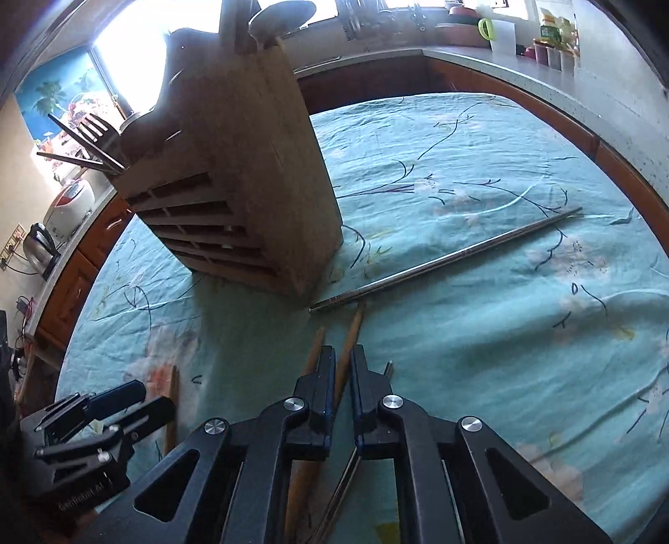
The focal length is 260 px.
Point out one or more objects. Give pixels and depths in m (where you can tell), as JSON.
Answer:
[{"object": "wooden utensil holder", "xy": [251, 188], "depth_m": 0.097}, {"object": "teal flowered tablecloth", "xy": [481, 335], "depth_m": 0.112}, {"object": "longer metal chopstick", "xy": [448, 260], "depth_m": 0.142}, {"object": "thin metal chopstick", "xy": [388, 369]}]

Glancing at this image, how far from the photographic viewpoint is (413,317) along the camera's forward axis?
0.130 meters

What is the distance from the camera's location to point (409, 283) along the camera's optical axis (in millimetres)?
142

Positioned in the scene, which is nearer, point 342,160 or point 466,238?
point 466,238

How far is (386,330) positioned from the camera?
130mm

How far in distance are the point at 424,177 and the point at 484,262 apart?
9.8 centimetres

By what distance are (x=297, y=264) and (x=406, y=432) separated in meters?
0.101

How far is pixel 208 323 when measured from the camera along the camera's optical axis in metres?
0.169

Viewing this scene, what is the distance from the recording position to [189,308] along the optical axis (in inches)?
7.25

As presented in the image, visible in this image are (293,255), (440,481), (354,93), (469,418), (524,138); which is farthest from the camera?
(354,93)

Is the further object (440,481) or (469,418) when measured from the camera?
(469,418)

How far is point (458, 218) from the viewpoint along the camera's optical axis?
0.520 ft

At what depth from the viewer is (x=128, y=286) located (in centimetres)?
24.6

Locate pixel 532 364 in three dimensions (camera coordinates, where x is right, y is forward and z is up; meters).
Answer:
(0.093, 0.095, -0.037)

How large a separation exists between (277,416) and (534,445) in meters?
0.110

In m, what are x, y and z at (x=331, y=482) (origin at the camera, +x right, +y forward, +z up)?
(-0.004, 0.092, -0.088)

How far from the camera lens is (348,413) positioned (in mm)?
111

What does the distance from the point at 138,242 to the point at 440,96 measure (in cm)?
54.9
